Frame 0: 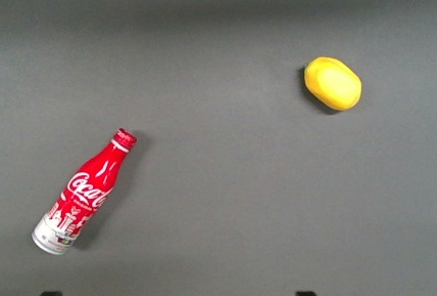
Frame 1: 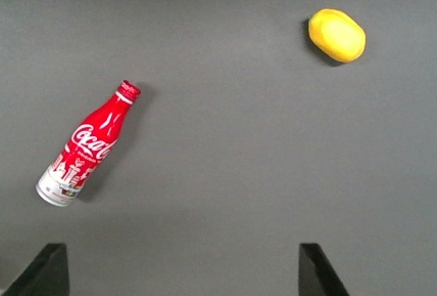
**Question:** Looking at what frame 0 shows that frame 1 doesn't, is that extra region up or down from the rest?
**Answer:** up

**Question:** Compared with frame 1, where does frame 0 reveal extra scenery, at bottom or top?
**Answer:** top

